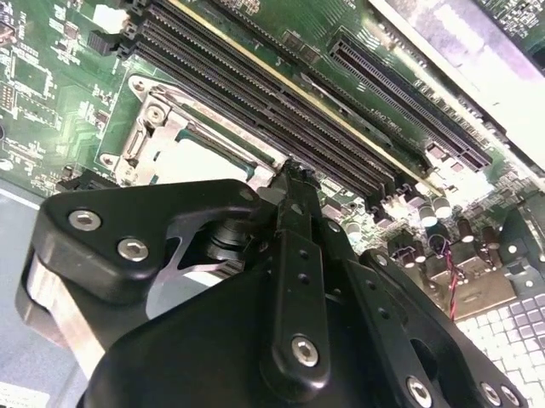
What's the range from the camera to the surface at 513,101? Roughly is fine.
7 cm, roughly.
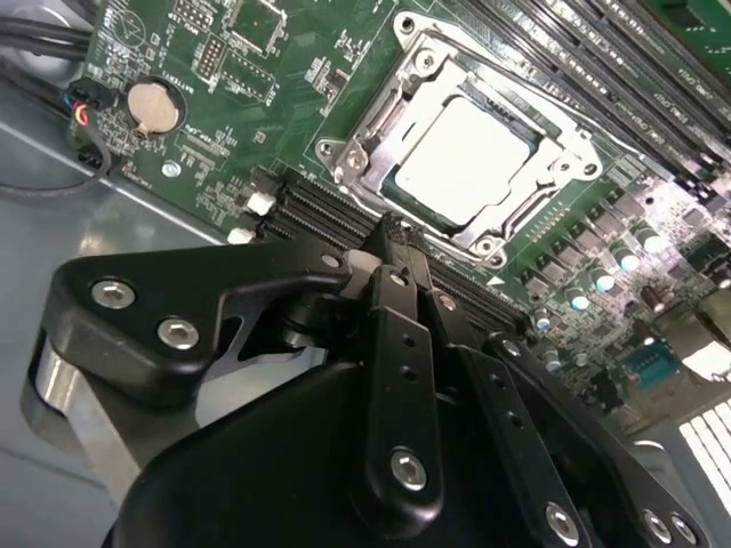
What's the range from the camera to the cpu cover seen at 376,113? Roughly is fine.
17 cm, roughly.
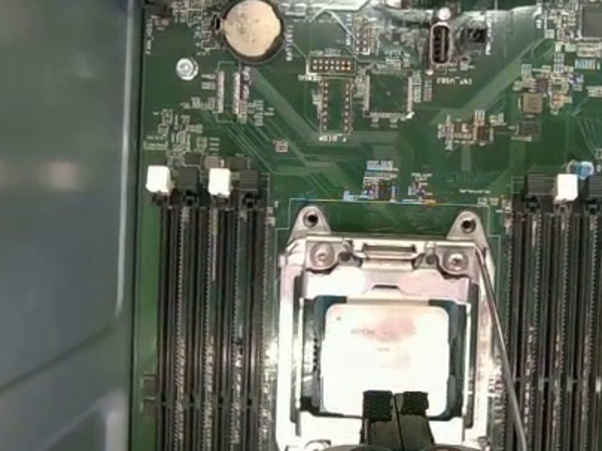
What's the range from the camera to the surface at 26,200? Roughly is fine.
15 cm, roughly.
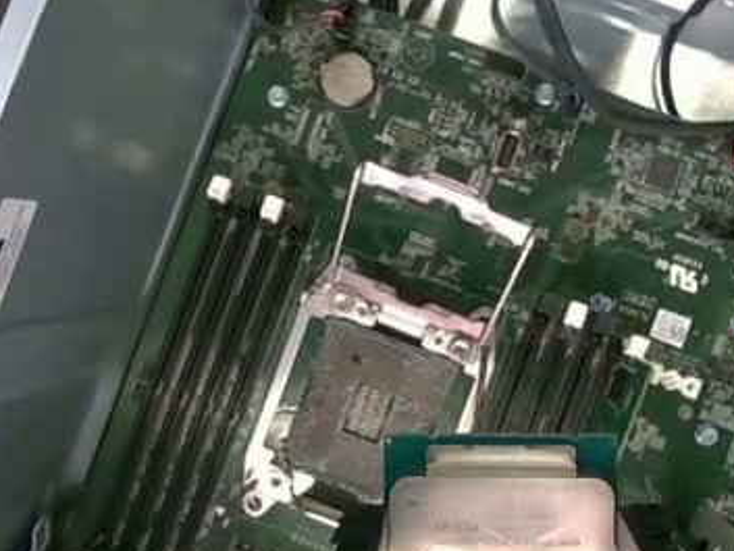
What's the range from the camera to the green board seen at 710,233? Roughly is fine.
30 cm, roughly.
